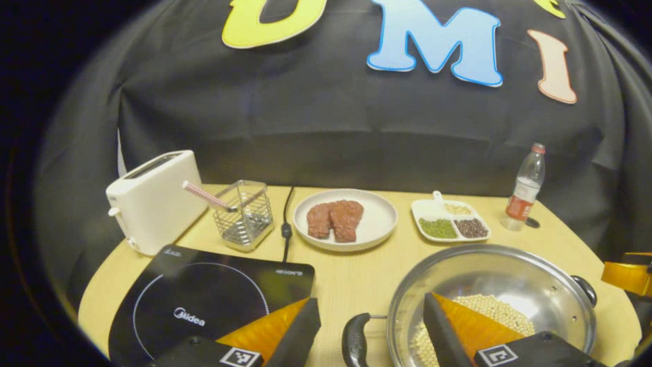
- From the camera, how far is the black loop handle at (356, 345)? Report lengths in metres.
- about 0.125 m
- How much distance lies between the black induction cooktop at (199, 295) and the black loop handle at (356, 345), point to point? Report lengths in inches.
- about 7.8 in
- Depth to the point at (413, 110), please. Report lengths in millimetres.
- about 478 mm
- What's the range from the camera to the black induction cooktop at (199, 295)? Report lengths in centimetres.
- about 20.8 cm
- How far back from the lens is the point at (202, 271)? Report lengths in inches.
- about 9.8 in
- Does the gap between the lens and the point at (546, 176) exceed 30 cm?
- yep
